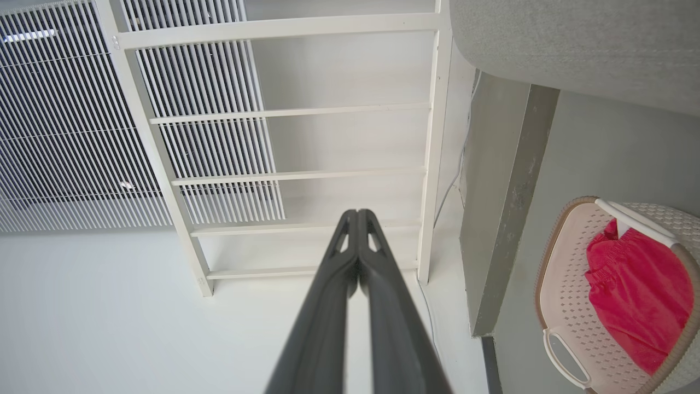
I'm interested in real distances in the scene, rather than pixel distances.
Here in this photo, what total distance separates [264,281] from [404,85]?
82.9 centimetres

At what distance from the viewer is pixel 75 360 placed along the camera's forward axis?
889 mm

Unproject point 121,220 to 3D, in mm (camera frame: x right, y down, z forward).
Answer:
(-892, 98, 1013)

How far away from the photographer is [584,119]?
1.615 ft

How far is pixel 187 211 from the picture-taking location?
0.870m

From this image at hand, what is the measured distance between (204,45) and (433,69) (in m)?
0.616

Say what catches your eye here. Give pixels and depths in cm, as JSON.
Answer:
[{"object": "basket", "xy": [569, 306], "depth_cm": 48.2}]

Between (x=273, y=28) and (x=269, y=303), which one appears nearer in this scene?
(x=273, y=28)

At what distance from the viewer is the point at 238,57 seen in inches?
27.35

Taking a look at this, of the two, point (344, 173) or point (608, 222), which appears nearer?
point (608, 222)

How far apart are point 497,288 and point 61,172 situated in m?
1.536

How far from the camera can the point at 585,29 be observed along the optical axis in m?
0.155

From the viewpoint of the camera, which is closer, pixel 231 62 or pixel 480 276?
pixel 231 62

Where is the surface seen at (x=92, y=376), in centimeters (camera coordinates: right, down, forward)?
(-90.3, 63.6, 87.3)

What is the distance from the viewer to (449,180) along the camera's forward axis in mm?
1020

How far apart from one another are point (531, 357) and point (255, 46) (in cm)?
114.3

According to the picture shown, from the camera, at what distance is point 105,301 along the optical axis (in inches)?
37.76

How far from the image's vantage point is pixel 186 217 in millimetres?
864
